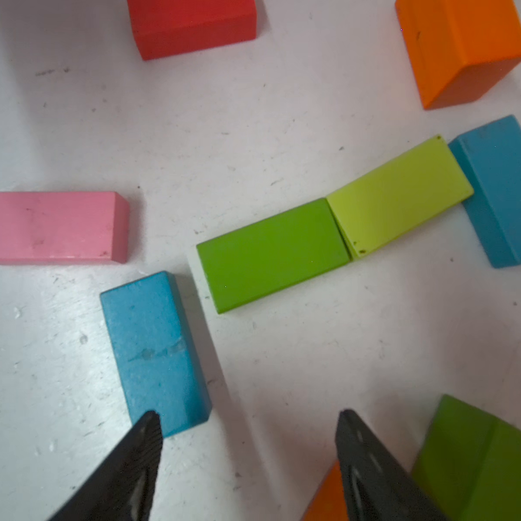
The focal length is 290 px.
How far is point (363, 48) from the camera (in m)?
0.153
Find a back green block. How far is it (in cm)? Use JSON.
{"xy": [490, 474], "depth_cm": 9.8}
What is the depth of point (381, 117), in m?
0.148
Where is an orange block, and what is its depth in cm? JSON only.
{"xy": [464, 37], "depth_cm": 12.3}
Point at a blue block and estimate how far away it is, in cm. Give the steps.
Location: (163, 380)
Edge pixels: (118, 368), (193, 345)
Size in pixels = sqrt((193 - 118)**2 + (368 - 345)**2) = 78 px
Physical size ~ 3.1 cm
Depth = focal length * physical size / size in pixels = 290 * 3.1 / 78 = 11.5 cm
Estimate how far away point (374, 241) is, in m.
0.124
